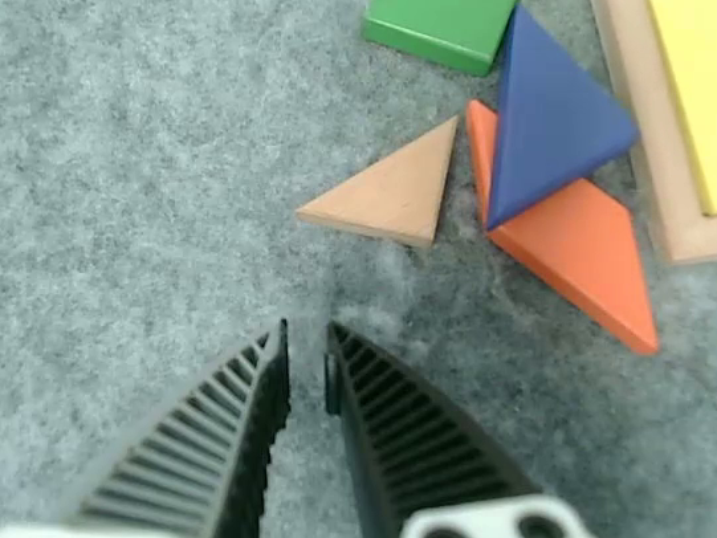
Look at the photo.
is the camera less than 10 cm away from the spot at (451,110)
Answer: no
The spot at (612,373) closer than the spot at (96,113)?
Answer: yes
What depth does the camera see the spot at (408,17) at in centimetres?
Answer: As far as I can tell, the spot at (408,17) is 15.6 cm from the camera.
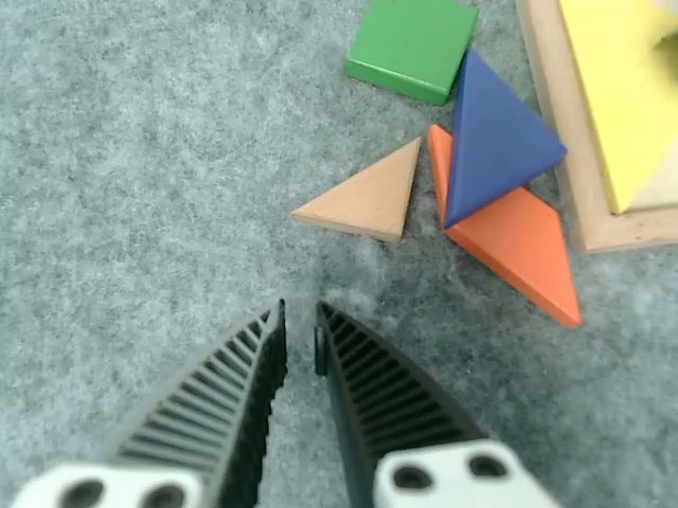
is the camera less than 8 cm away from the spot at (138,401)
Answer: no
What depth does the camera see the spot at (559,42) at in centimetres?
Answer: As far as I can tell, the spot at (559,42) is 15.7 cm from the camera.
